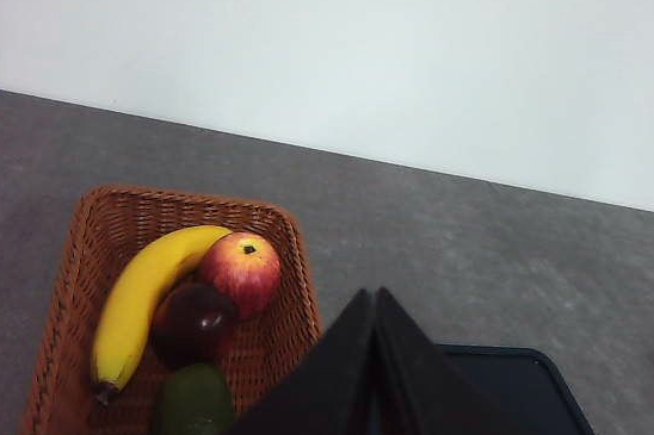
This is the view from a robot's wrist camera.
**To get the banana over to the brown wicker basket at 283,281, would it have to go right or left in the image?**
right

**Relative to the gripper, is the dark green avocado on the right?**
no

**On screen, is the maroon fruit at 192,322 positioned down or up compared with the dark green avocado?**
up

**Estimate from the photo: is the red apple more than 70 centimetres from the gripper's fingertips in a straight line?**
no

